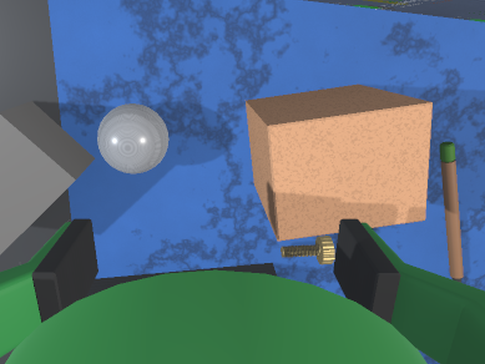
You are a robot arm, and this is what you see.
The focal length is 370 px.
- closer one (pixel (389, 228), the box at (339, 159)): The box at (339, 159)
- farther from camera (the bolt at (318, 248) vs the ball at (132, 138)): The bolt
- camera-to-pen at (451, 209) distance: 26 cm
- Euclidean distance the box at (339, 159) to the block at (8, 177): 17 cm
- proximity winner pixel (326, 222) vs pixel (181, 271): Pixel (326, 222)
